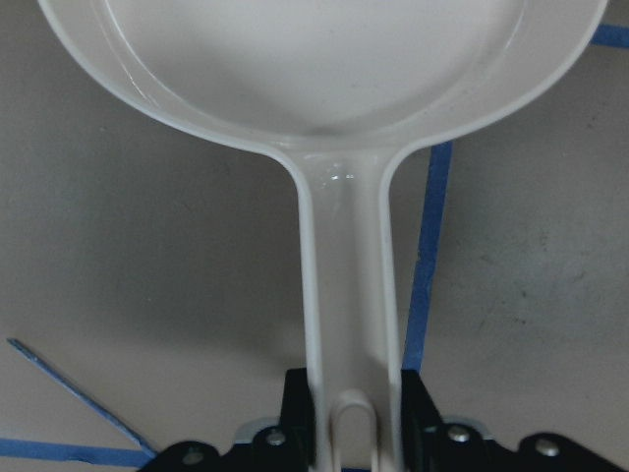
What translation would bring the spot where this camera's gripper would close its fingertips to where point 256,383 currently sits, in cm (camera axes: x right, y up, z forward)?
(-4.4, -1.8, 7.7)

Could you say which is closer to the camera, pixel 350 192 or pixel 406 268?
pixel 350 192

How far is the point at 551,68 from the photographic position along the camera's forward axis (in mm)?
175

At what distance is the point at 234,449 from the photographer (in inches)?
4.51

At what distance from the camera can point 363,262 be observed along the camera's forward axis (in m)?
0.146

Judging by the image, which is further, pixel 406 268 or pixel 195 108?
pixel 406 268

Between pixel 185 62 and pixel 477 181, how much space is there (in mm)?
149

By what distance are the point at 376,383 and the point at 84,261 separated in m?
0.163

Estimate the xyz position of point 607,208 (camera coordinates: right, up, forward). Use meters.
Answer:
(0.149, 0.015, 0.233)

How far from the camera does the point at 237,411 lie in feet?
0.782

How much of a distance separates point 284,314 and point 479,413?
0.117m

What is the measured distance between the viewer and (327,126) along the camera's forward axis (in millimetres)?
207

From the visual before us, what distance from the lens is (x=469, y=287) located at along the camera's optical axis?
0.235 m

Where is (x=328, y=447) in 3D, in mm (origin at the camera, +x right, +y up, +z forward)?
(4, -64, 138)

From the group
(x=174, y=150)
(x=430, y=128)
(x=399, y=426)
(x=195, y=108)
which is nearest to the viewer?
(x=399, y=426)

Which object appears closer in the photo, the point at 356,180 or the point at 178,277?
the point at 356,180

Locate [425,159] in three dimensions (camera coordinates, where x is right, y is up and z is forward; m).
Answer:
(0.054, 0.039, 0.227)

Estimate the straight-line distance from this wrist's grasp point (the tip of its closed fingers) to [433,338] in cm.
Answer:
9.2

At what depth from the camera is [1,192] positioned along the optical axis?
0.726ft

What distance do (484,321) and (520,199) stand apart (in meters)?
0.065

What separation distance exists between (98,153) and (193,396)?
131 millimetres

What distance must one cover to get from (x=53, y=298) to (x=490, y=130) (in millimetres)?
234

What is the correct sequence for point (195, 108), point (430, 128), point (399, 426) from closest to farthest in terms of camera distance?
1. point (399, 426)
2. point (430, 128)
3. point (195, 108)

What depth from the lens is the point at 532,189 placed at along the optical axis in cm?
23.0

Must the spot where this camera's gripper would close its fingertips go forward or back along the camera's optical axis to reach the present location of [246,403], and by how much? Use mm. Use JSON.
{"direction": "forward", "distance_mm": 78}

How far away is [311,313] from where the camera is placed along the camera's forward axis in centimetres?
14.4

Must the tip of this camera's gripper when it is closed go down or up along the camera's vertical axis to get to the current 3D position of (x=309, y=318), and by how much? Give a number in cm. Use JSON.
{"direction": "up", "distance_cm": 3.2}
